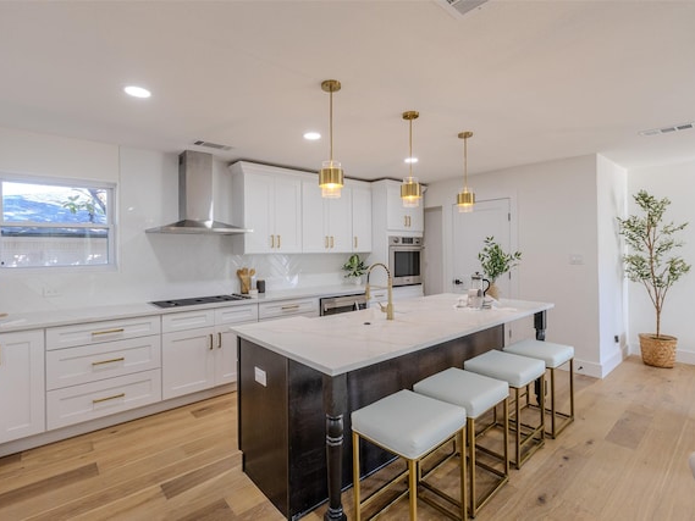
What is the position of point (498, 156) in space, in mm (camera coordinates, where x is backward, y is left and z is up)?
(-4063, -1703, 1171)

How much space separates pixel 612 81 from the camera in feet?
7.44

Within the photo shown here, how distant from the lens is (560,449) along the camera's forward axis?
2556mm

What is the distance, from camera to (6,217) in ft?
9.72

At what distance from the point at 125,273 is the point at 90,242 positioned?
422 mm

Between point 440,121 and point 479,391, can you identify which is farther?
point 440,121

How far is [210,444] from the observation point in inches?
104

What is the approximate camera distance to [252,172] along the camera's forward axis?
4.00m

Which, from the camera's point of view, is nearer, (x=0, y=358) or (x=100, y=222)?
(x=0, y=358)

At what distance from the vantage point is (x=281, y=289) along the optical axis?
179 inches

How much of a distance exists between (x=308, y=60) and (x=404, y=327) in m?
1.66

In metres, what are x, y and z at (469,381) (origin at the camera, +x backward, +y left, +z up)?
(-2.13, -0.72, -0.72)

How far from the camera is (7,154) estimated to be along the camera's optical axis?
9.47 ft

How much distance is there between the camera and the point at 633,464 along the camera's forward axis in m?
2.38

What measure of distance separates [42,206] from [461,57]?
3.60 meters

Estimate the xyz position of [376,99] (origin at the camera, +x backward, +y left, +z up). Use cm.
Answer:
(-246, -20, 111)

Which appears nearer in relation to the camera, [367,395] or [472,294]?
[367,395]

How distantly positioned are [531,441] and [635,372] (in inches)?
96.6

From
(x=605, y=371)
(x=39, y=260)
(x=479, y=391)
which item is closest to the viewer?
(x=479, y=391)

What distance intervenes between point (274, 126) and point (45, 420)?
9.37 feet

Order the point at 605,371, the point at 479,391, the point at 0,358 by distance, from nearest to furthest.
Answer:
1. the point at 479,391
2. the point at 0,358
3. the point at 605,371

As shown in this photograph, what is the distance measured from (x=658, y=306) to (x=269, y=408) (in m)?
4.92

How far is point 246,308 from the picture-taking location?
144 inches
